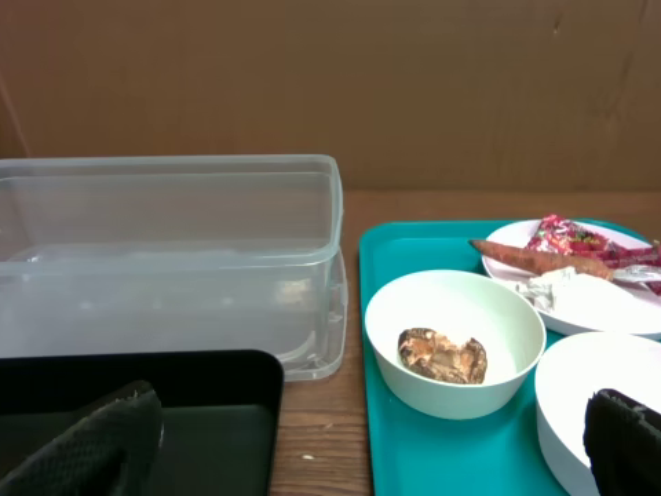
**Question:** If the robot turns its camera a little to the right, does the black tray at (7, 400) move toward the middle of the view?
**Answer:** no

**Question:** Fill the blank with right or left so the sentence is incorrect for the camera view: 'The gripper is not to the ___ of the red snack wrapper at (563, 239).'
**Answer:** left

